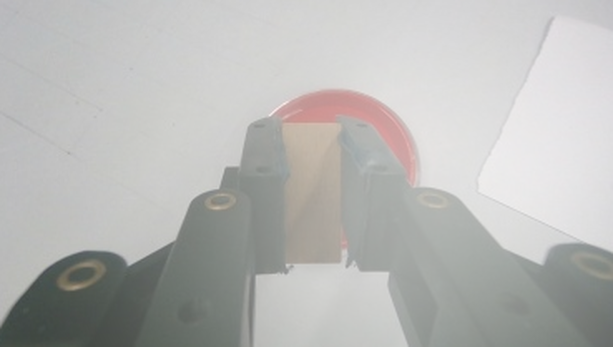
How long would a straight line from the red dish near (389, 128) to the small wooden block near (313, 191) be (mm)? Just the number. 82
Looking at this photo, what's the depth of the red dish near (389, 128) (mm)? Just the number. 167
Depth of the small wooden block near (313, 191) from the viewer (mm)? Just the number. 98
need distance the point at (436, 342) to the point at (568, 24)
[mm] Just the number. 198
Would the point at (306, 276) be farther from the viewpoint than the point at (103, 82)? No.
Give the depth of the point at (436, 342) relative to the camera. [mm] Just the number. 63
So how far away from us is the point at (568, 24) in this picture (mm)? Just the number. 188
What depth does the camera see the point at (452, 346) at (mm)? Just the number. 56
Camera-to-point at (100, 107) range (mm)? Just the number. 199
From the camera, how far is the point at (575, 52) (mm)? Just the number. 184
